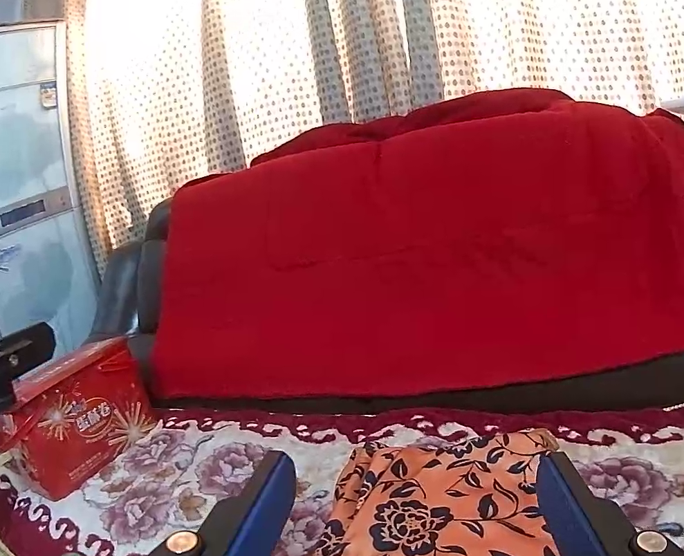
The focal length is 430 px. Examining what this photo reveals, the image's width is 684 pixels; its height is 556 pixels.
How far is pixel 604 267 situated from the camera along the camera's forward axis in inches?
23.02

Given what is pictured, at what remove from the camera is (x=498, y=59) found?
0.89 meters

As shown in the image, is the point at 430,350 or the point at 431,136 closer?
the point at 430,350

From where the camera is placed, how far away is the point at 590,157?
633 mm

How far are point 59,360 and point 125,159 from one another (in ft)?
2.47

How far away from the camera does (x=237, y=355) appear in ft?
2.72

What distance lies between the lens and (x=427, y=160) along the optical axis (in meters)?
0.78

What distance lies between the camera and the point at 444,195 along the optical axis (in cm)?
74.7

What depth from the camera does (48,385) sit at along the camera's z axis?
23.66 inches

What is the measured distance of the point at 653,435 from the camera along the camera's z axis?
428 mm

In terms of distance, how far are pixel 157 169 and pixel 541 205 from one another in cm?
112.2

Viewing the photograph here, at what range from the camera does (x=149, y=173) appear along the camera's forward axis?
4.148ft

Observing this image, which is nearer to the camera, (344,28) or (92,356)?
(92,356)

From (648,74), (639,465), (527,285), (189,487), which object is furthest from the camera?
(648,74)

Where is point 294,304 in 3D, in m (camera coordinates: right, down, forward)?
(-0.091, 0.050, 0.817)

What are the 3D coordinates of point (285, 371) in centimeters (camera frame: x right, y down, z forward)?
(-10.7, 17.2, 77.8)

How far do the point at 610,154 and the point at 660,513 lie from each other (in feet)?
1.91

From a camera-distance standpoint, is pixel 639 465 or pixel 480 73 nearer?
pixel 639 465

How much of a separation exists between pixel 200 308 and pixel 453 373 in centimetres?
57.1

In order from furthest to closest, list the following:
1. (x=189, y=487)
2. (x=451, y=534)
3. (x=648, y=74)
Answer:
(x=648, y=74), (x=189, y=487), (x=451, y=534)

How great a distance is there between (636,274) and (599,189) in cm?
16.0

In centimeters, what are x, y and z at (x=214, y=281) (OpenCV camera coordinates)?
(-28.6, 0.1, 92.3)

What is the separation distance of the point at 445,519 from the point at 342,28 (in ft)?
3.49
